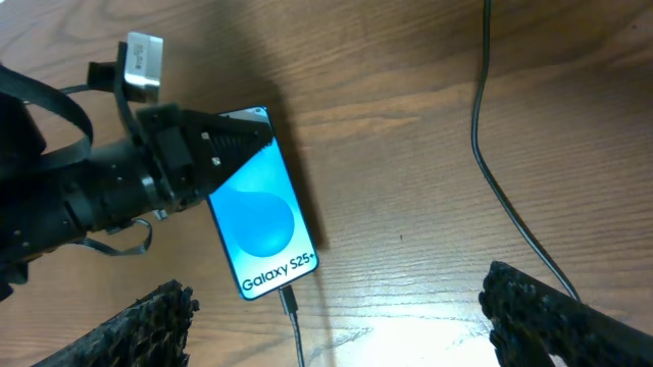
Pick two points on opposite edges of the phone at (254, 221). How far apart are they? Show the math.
Physical size ~ 7.3 cm
Edge pixels: (219, 234), (299, 206)
Apparent size = sqrt((299 - 219)**2 + (234 - 206)**2) = 85 px
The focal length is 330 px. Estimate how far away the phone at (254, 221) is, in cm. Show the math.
Depth = focal length * physical size / apparent size = 330 * 7.3 / 85 = 28.3 cm
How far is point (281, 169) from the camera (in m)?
0.300
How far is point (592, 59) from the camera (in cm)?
24.9
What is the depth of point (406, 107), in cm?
29.7
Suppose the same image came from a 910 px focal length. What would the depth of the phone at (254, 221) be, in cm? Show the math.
Depth = focal length * physical size / apparent size = 910 * 7.3 / 85 = 78.2 cm
